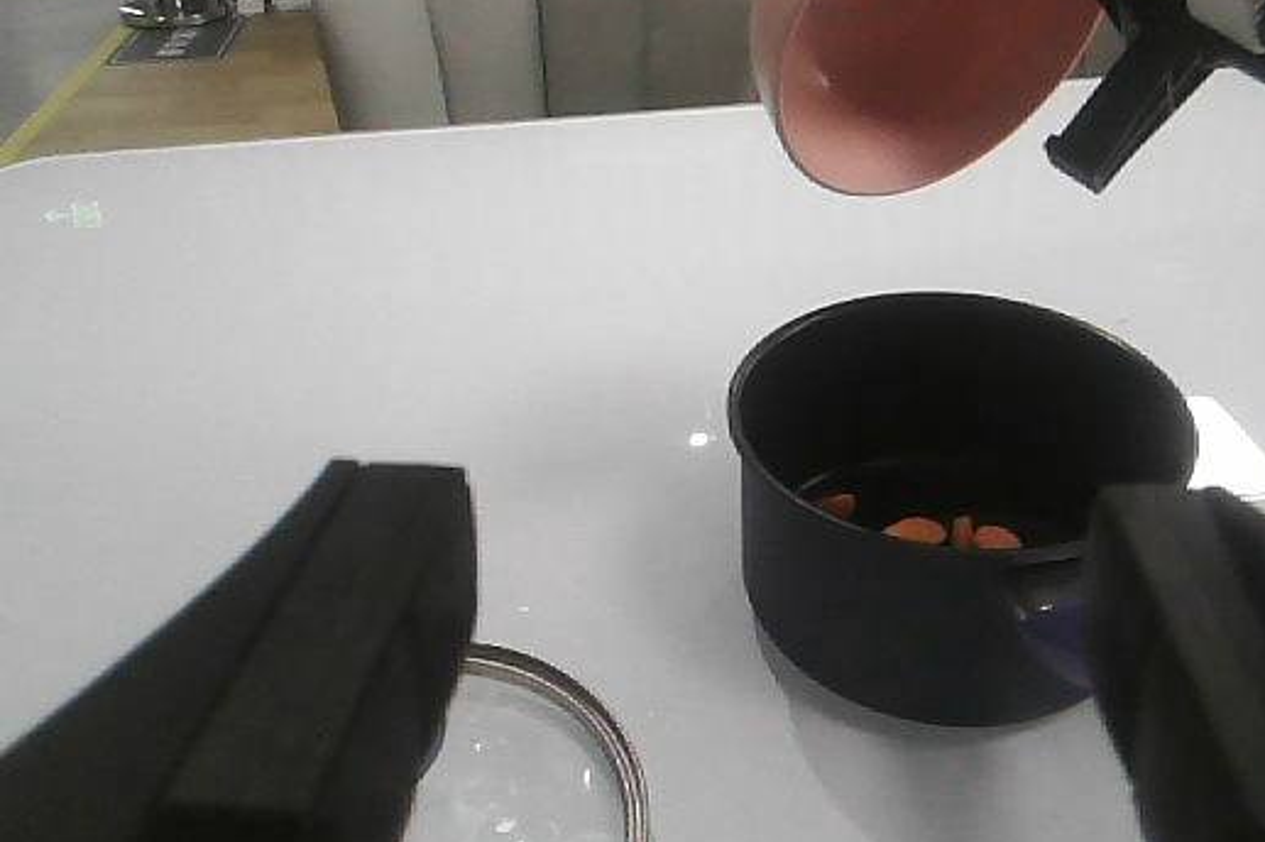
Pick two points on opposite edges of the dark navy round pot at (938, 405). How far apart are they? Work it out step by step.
Real span ≈ 17.6 cm
Opposite edges: (836, 692), (1019, 305)
Apparent span = sqrt((1019 - 836)^2 + (692 - 305)^2) = 428 px
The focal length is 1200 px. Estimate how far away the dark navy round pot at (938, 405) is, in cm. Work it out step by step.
Distance = focal length * real span / apparent span = 1200 * 17.6 / 428 = 49.3 cm
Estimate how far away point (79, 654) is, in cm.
45.6
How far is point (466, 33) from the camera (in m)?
1.361
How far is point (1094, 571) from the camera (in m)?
0.108
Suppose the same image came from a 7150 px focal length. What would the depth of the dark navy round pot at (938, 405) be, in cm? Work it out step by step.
Distance = focal length * real span / apparent span = 7150 * 17.6 / 428 = 294.0 cm
